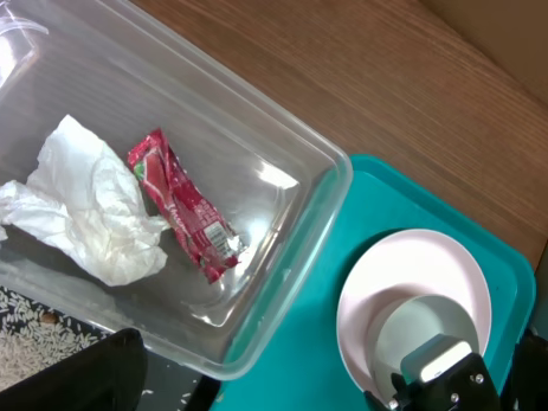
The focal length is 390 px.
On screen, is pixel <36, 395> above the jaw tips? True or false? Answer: False
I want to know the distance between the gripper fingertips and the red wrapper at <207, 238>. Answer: 24.8 cm
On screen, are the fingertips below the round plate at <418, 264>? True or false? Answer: True
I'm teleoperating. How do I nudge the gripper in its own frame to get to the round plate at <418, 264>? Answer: 9.4 cm right; 16.2 cm down; 28.3 cm forward
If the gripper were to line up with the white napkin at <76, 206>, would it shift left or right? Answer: Left
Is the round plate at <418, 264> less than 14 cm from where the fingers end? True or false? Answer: False
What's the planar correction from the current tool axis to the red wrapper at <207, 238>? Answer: 10.4 cm left; 8.7 cm down
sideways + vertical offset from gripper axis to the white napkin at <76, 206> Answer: 19.1 cm left; 4.8 cm down
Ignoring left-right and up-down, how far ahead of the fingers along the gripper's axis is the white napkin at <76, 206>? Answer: 18.7 cm
